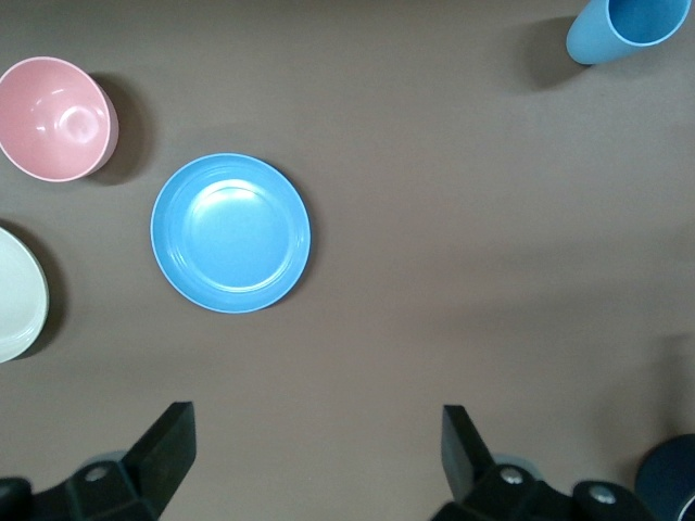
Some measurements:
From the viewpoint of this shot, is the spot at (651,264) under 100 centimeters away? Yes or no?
Yes.
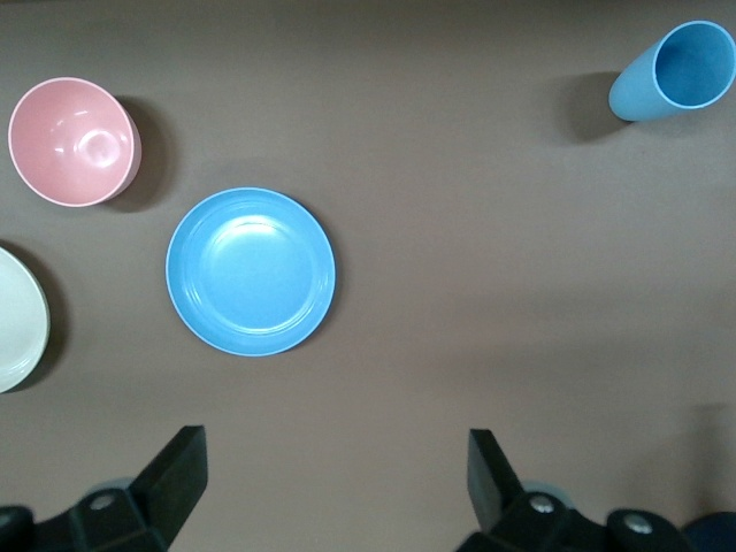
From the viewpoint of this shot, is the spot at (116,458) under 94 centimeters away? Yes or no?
Yes.
